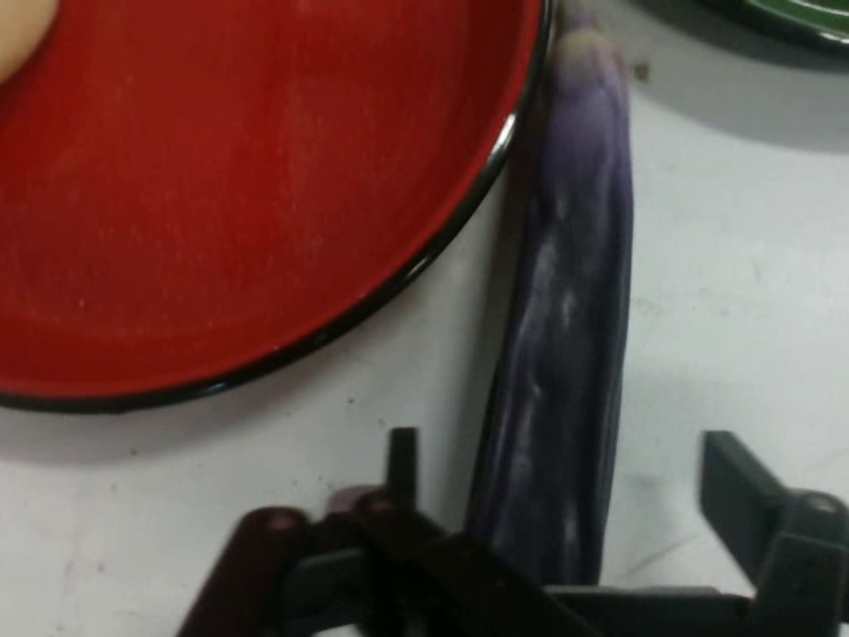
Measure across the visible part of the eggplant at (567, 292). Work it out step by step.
True size ≈ 3.1 cm
Edge pixels: (513, 286), (629, 300)
Size in pixels = √((629 − 513)² + (300 − 286)²) = 117 px
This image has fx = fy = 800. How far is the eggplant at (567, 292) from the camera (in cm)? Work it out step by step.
Depth = focal length × true size / size in pixels = 800 × 3.1 / 117 = 21.2 cm
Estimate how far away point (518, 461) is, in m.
0.200
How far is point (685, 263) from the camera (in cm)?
23.5
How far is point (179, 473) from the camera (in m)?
0.231
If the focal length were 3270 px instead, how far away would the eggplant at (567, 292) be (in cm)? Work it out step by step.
Depth = focal length × true size / size in pixels = 3270 × 3.1 / 117 = 86.6 cm
